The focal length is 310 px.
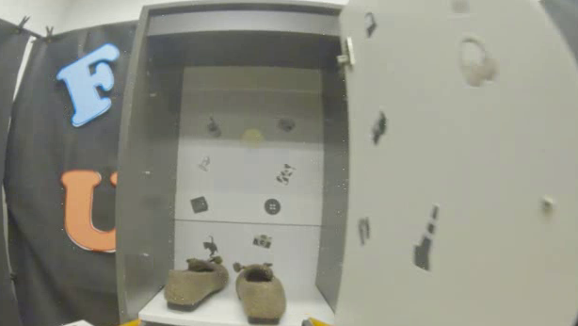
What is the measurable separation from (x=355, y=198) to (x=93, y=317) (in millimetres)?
949

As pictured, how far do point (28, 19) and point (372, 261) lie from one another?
157.0 centimetres

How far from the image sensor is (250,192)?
28.36 inches

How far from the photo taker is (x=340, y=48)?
0.58 meters

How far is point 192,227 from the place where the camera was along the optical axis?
27.30 inches

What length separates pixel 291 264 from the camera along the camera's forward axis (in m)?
0.69

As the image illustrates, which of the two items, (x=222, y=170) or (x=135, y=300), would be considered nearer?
(x=135, y=300)

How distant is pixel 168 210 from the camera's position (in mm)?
637

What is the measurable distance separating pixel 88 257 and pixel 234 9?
918mm

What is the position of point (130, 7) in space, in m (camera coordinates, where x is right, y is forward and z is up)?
(-0.866, 1.485, 1.154)

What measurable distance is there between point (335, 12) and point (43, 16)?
6.271ft

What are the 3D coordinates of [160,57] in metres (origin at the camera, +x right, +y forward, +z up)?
(-0.248, 0.569, 0.263)

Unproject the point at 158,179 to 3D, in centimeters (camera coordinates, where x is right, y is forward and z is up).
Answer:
(-26.2, 58.4, -3.3)

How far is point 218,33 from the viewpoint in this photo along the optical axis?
1.692ft

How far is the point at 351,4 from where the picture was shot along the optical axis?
44.7 cm

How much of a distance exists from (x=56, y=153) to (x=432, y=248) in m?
1.12

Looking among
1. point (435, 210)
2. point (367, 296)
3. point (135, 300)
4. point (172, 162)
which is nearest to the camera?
point (435, 210)

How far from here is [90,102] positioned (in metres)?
0.92

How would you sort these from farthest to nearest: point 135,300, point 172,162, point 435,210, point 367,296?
point 172,162, point 135,300, point 367,296, point 435,210

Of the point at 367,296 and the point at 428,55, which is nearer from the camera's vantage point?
the point at 428,55

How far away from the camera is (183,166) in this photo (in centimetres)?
72.1

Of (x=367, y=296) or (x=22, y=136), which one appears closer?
(x=367, y=296)

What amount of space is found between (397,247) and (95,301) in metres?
0.96
